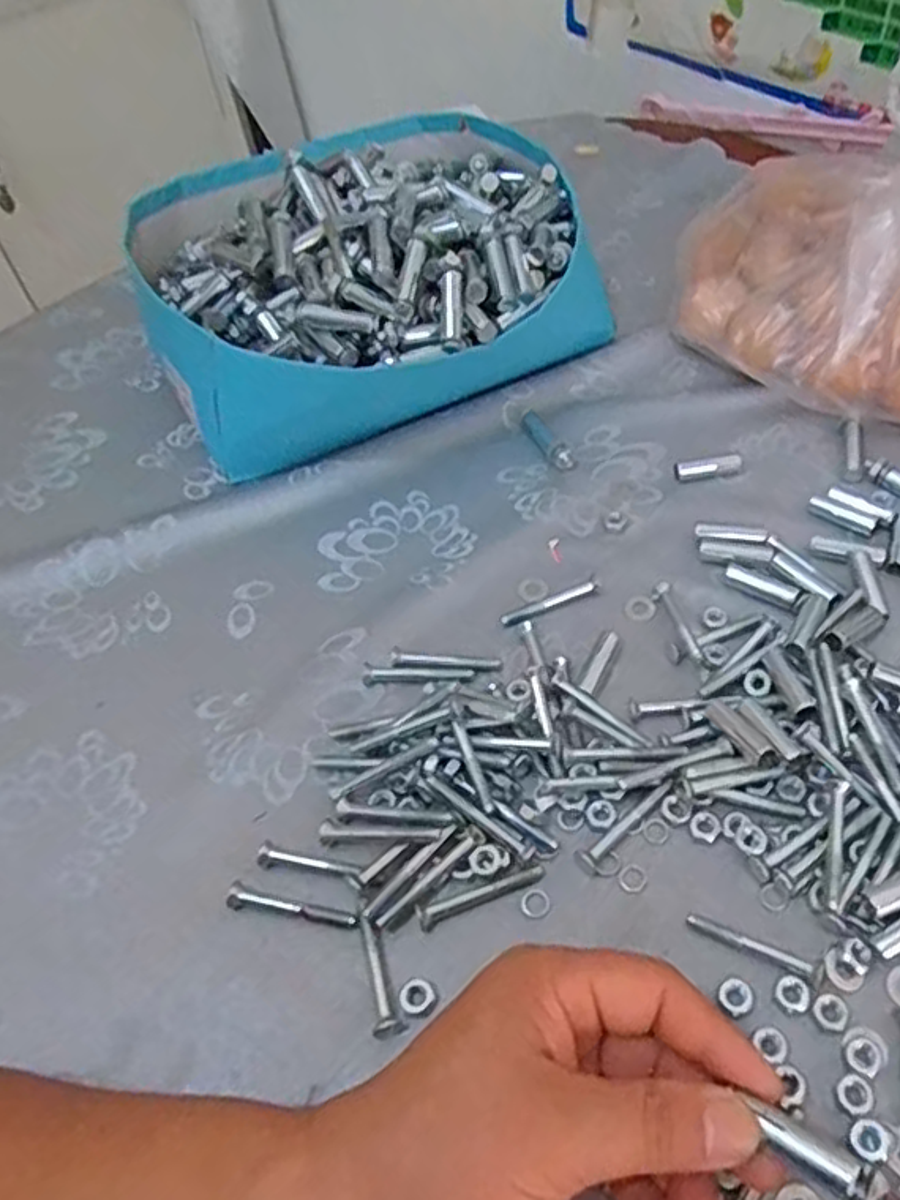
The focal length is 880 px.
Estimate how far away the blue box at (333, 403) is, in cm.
58.7
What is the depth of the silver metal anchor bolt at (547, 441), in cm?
54.7
